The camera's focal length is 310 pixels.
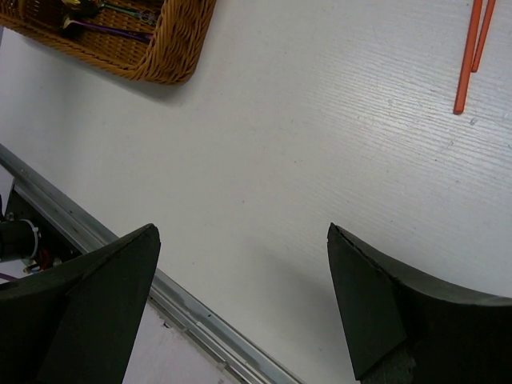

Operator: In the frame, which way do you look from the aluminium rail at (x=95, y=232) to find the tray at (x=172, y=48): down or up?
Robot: Up
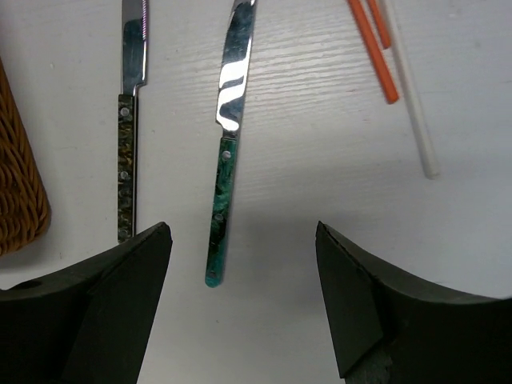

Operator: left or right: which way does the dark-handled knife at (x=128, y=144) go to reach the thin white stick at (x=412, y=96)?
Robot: Right
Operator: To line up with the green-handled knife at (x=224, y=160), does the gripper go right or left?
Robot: Left
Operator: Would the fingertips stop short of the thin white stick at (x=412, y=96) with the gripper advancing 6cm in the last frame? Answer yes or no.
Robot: Yes
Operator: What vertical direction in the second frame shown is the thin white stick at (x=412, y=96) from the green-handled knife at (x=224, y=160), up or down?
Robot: Up
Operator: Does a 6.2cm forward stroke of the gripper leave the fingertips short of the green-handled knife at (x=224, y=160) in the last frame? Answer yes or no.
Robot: Yes
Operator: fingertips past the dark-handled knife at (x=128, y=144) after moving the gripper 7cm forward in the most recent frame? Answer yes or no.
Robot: No
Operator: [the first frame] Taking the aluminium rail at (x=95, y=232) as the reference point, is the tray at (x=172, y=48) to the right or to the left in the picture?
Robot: Right
